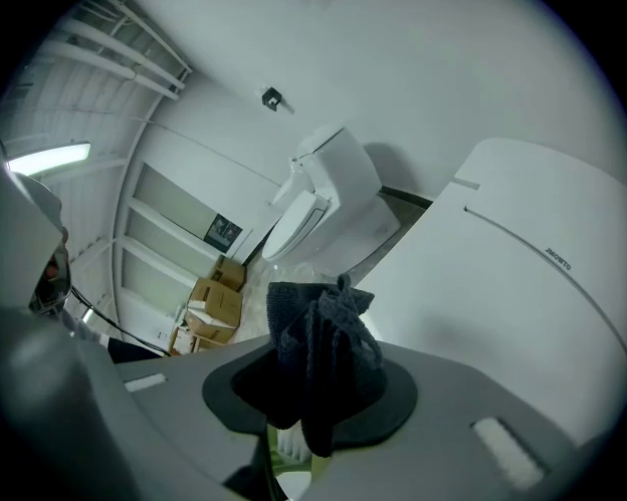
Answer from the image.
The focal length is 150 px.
I'd like the distance from the camera to the bunched cloth at (x=322, y=347). 0.07 meters
please estimate depth for the surface at (x=435, y=163) 0.44 meters
Judging from the image, how far is the surface at (x=204, y=180) from the bunched cloth at (x=322, y=347)? 2.84 meters
